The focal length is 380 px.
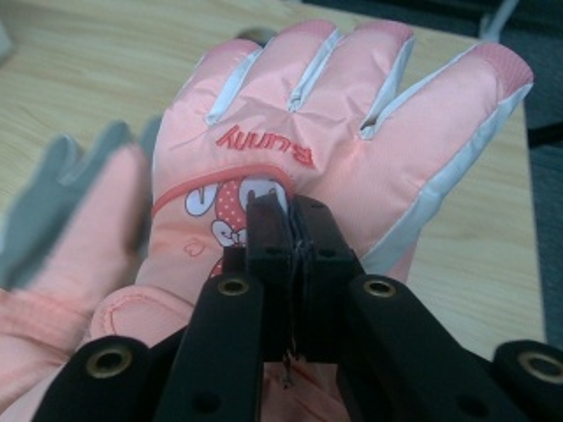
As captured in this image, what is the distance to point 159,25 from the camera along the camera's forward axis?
38.6 centimetres

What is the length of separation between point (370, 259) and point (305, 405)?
0.149ft

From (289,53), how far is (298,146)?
4.2 cm

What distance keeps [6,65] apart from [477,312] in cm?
43.4

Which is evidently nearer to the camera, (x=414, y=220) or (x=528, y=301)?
(x=414, y=220)

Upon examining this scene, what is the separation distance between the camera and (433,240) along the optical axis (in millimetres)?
273

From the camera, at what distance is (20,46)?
348 mm

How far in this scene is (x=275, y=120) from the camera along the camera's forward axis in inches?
4.99

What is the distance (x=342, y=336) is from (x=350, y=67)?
96mm

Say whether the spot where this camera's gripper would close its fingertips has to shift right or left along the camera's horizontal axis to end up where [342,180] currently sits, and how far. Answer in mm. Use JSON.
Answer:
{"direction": "right", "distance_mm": 20}

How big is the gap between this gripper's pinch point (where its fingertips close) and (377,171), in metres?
0.04

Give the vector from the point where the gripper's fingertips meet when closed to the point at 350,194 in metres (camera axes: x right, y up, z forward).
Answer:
(0.023, 0.011, 0.006)

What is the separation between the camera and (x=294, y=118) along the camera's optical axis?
5.01 inches

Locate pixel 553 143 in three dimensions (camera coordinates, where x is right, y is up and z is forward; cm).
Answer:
(81.1, 20.4, 122.2)

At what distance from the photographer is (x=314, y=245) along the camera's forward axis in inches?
3.21

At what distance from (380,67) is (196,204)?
8.0 centimetres

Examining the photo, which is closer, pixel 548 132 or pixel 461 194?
pixel 461 194

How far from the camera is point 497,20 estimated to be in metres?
1.46

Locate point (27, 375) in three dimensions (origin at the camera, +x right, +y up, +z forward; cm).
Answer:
(-11.1, -7.2, 15.7)

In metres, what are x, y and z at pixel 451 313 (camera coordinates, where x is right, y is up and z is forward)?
(0.103, -0.063, 0.245)

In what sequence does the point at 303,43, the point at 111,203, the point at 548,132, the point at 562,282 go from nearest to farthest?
1. the point at 303,43
2. the point at 111,203
3. the point at 562,282
4. the point at 548,132

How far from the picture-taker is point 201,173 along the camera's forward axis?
0.393 feet

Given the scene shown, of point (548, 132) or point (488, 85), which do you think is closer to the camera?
point (488, 85)

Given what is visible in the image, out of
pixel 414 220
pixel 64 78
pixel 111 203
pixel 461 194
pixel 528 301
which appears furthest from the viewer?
pixel 64 78

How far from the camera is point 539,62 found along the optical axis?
4.833ft

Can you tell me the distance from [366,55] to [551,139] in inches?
49.60

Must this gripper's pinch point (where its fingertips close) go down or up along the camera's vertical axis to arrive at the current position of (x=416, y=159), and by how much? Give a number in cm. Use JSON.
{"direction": "up", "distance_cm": 2.2}
